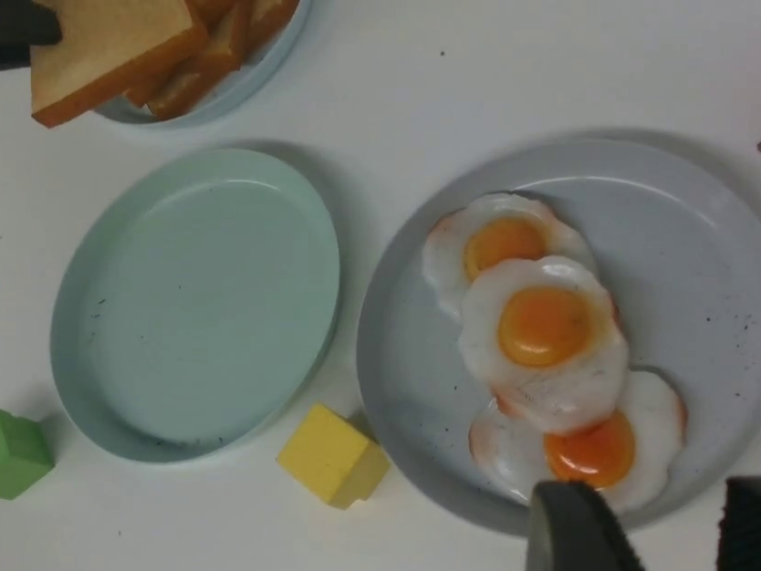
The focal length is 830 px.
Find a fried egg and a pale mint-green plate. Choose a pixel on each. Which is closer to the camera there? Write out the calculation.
Fried egg: pixel (505, 226), depth ~ 39.7 cm
Pale mint-green plate: pixel (196, 306), depth ~ 47.4 cm
Compare the depths: 39.7 < 47.4
Closer to the camera: fried egg
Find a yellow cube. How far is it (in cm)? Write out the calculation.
Pixel: (330, 457)
Edges: (295, 432), (373, 489)
Size in pixels = sqrt((373 - 295)**2 + (489 - 432)**2) = 97 px
Physical size ~ 4.6 cm
Distance from the camera = focal length * physical size / size in pixels = 830 * 4.6 / 97 = 39.4 cm
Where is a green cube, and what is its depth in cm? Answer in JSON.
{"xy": [2, 450], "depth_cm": 45.6}
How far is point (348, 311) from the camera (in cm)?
43.2
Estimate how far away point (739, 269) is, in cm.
35.3
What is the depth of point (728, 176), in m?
0.373
